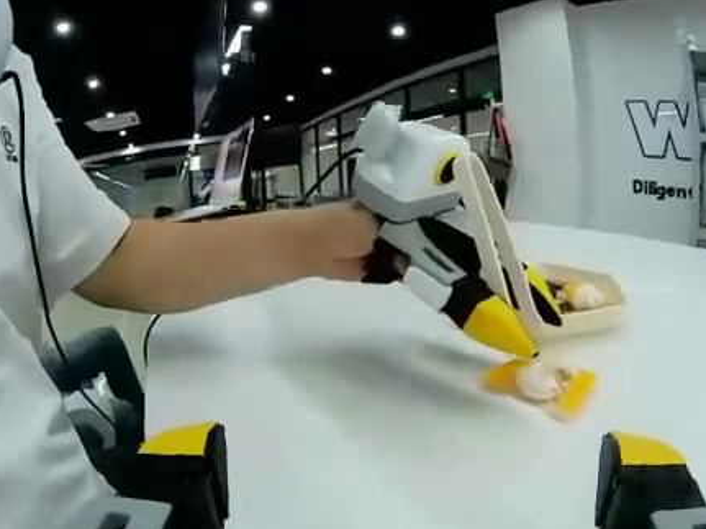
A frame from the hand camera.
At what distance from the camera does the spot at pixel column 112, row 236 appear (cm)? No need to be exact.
The camera is 27 cm from the spot at pixel column 112, row 236.
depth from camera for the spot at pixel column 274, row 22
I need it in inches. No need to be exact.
The depth is 113 in.
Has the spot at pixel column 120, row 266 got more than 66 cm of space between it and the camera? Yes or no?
no
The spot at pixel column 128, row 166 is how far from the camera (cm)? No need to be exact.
Somewhere near 457 cm.
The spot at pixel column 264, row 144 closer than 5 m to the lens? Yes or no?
yes
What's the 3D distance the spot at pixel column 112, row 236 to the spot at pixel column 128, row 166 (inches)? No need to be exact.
My estimate is 225 in.
